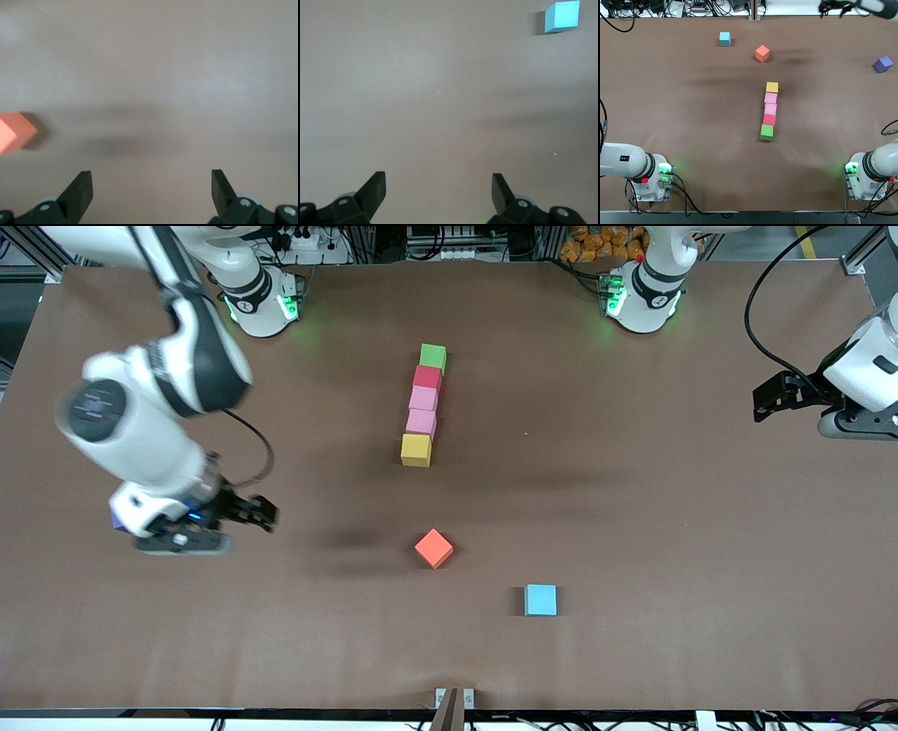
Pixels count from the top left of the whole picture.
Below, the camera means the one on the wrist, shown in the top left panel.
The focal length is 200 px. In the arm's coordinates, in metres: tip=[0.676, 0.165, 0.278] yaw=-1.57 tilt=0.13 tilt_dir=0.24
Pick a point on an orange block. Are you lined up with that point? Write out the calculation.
Orange block: at (10, 132)
Spot straight below the gripper: (163, 127)
Gap right in the image: about -0.293 m
Gap up in the image: about -0.001 m
Image right, in the arm's axes = (cos(yaw), sin(yaw)) = (cos(-1.57), sin(-1.57)) = (0.001, -1.000)
Image up, in the arm's axes = (-sin(yaw), cos(yaw)) = (1.000, 0.001)
Move = gap right * image right + gap up * image up = -0.293 * (0.001, -1.000) + (-0.001) * (1.000, 0.001) = (-0.001, 0.293) m
Goal = tip + move = (0.676, 0.165) + (-0.001, 0.293) = (0.675, 0.458) m
Length of the move = sqrt((-0.001)^2 + 0.293^2) = 0.293 m
Lined up (within 0.02 m)? 0.293 >= 0.02, so no
